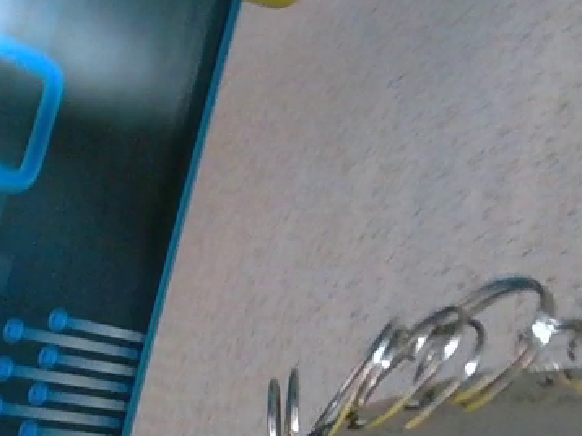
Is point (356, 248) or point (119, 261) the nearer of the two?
point (356, 248)

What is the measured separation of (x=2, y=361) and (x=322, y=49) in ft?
1.342

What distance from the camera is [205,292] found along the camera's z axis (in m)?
0.579

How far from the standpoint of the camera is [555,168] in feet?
1.134

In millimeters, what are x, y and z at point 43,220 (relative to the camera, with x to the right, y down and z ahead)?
(-240, 3, 605)

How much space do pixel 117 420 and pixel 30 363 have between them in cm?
11.3

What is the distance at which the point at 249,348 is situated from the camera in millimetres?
502

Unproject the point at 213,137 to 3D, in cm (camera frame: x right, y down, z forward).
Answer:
(-8.0, -8.2, 65.6)

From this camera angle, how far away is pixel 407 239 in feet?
1.348

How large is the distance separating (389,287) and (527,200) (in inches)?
4.04

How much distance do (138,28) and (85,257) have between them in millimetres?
246

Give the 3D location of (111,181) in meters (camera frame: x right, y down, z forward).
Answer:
(-0.185, -0.037, 0.648)

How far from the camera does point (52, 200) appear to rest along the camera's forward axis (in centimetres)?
61.2

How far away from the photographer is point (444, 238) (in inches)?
15.29

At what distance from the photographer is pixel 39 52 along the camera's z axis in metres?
0.607

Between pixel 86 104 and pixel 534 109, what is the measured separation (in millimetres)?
437

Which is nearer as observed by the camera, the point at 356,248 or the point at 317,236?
the point at 356,248

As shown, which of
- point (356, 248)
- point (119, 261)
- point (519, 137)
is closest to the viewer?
point (519, 137)

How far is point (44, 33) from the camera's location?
611 mm

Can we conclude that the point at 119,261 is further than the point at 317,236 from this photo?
Yes

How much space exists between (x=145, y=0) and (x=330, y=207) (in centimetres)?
34.8

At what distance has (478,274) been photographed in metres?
0.361

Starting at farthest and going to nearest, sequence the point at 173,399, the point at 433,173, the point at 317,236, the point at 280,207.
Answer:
the point at 173,399 → the point at 280,207 → the point at 317,236 → the point at 433,173
